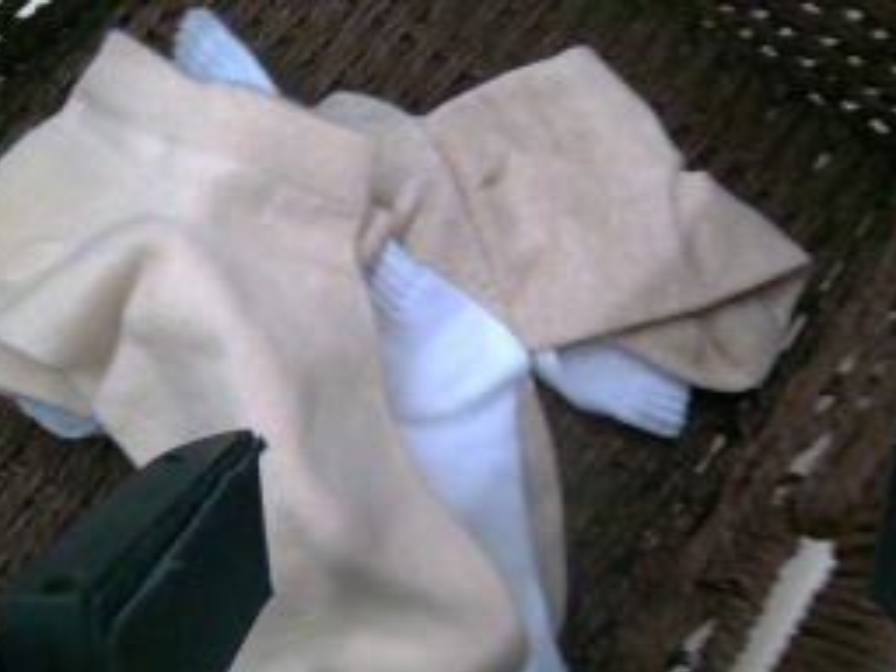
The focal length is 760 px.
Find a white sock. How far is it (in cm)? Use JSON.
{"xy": [607, 379], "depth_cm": 22.0}
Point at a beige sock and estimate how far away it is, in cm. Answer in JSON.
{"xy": [169, 229], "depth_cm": 16.4}
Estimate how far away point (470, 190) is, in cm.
21.1
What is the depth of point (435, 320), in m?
0.206
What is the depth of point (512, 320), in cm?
21.6
